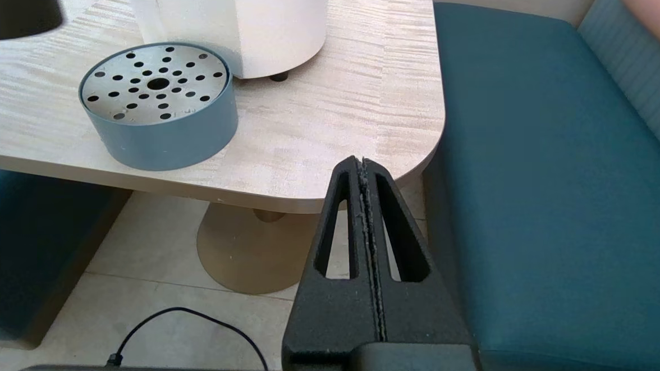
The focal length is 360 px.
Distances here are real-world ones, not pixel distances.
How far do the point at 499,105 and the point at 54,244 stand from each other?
1125 mm

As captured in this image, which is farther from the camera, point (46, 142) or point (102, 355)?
point (102, 355)

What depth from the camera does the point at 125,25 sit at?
0.433 m

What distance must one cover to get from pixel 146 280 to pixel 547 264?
0.977 m

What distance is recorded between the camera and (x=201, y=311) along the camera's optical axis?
95.6cm

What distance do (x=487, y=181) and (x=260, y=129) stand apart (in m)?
0.531

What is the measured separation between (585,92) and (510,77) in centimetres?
18.2

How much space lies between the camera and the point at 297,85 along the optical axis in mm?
386

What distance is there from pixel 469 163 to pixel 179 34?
59.9 cm

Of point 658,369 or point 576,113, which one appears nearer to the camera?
point 658,369

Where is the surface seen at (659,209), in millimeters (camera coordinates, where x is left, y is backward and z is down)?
(-626, -684, 46)

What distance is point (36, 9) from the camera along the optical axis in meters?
0.211

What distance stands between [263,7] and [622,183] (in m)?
0.779

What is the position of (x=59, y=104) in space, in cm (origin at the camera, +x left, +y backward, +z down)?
(25.9, -33.7, -7.8)

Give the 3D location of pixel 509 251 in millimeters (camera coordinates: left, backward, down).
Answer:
(-300, -606, 111)

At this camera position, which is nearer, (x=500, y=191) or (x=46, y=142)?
(x=46, y=142)

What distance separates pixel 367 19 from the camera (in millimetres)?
499

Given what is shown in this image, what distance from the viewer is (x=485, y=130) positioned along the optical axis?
0.808 meters

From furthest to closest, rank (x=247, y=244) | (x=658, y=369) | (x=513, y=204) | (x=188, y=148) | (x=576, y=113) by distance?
1. (x=247, y=244)
2. (x=576, y=113)
3. (x=513, y=204)
4. (x=658, y=369)
5. (x=188, y=148)

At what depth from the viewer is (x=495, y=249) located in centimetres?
60.8

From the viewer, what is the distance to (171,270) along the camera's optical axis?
1.025 metres

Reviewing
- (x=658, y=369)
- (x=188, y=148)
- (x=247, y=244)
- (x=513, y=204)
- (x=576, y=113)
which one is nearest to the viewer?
(x=188, y=148)

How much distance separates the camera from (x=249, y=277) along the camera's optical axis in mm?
1001
